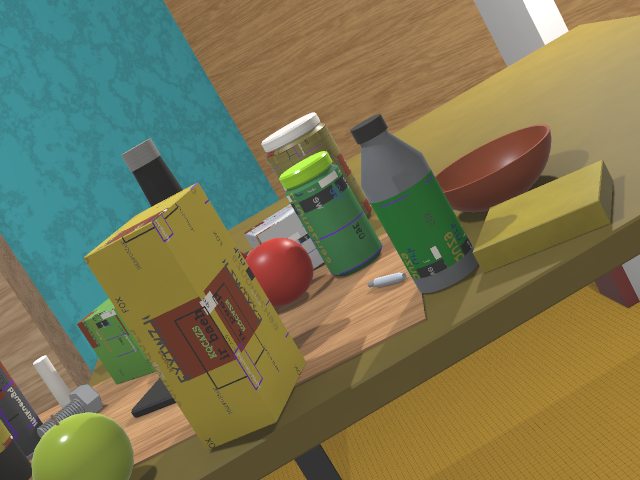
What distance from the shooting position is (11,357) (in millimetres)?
2972

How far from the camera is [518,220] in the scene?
0.791m

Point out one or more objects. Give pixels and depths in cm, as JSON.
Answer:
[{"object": "bowl", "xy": [502, 179], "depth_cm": 89.4}, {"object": "box", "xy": [545, 217], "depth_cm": 76.1}]

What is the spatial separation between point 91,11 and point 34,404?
214.5 cm

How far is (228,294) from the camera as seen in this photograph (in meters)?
0.737

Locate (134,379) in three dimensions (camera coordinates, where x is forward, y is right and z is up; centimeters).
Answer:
(107.2, -21.3, -16.0)

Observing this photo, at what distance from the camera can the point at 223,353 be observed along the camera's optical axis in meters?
0.708

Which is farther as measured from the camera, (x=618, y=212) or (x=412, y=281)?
(x=412, y=281)

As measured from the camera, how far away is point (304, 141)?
1.156 metres

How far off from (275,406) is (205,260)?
12.6cm

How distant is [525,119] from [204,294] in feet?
2.235

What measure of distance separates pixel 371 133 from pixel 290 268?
24.3cm

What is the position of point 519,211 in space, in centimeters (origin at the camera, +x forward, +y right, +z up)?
(81.2, 17.3, 2.5)

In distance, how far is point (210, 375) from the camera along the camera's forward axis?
717 millimetres

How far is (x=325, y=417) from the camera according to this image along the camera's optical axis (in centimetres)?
71.4

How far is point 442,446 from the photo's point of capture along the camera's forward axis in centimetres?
257.2

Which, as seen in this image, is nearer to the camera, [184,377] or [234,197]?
[184,377]

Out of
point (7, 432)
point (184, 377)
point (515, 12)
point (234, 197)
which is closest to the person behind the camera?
point (184, 377)
